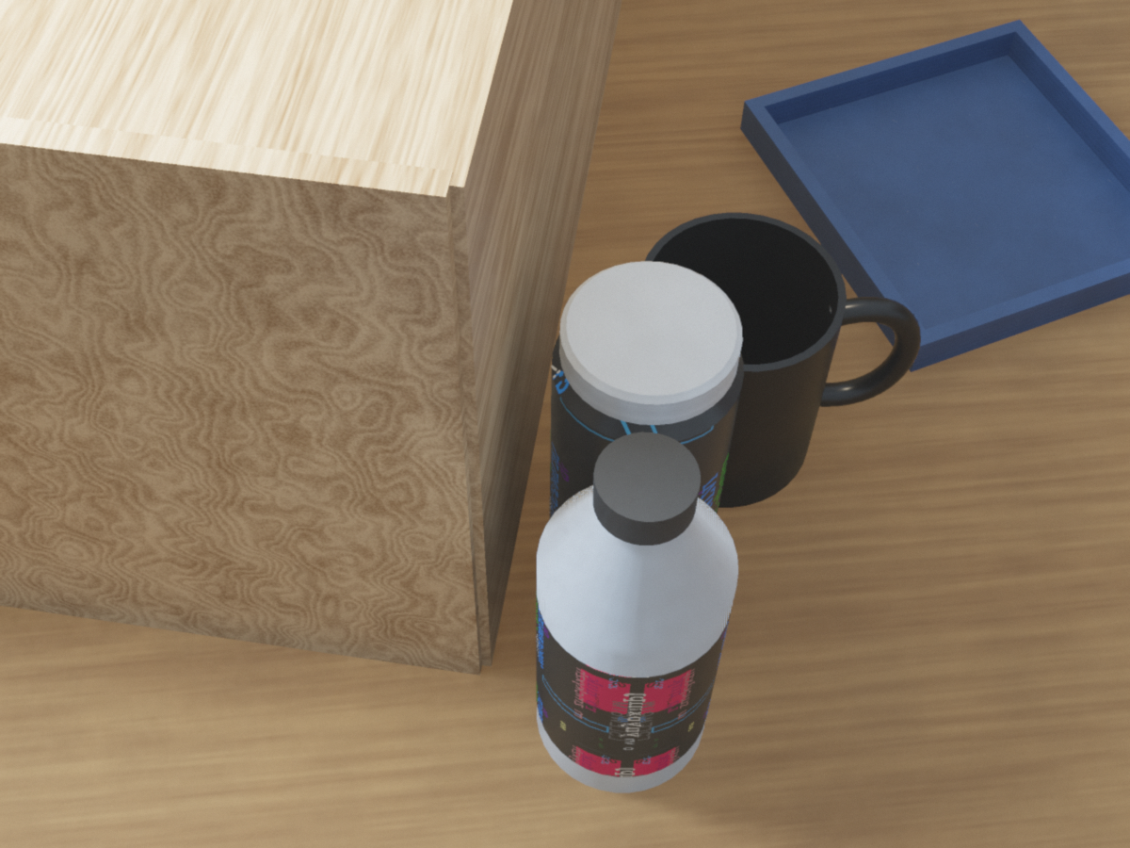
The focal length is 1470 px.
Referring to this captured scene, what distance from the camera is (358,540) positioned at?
1.579 ft

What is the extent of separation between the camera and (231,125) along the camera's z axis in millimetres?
355

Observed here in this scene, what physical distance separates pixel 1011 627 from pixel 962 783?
0.069 meters

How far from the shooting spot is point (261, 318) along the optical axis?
0.390 metres

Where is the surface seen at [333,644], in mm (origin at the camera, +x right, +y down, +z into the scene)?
(-86, 82, 549)

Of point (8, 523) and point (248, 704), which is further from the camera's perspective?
point (248, 704)

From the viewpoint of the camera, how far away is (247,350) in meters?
0.404

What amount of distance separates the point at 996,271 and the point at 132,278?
419 millimetres

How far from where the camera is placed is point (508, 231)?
43.7cm

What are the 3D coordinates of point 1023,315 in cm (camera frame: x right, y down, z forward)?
(19.9, -4.7, 63.8)

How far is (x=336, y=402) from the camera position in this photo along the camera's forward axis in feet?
1.371

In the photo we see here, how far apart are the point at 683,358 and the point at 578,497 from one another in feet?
0.180

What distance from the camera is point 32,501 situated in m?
0.493

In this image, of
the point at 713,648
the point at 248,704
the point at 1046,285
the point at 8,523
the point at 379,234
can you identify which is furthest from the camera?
the point at 1046,285

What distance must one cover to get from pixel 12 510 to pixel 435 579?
146 millimetres

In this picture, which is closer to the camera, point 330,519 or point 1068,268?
point 330,519

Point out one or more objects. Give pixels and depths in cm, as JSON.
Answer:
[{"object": "bottle", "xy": [631, 617], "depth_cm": 43.0}]

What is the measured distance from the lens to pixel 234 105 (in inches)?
14.12
